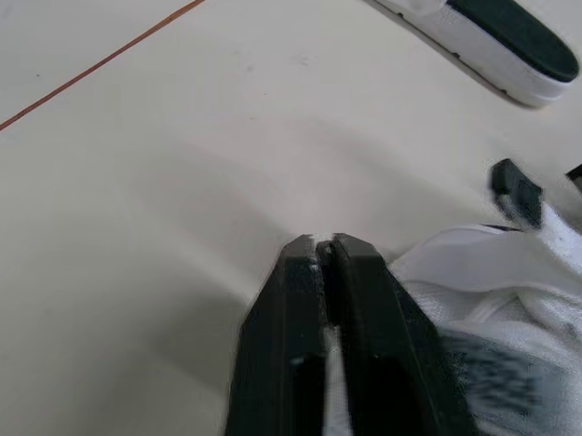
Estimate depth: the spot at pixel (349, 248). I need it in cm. 8.4 centimeters.
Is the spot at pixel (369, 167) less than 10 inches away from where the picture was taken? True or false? True.
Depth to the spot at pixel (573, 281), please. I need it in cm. 8.6 centimeters.
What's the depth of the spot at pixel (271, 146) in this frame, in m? 0.170 meters.
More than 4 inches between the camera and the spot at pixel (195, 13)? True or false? True.
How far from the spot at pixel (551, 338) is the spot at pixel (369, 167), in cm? 11.8 centimeters.
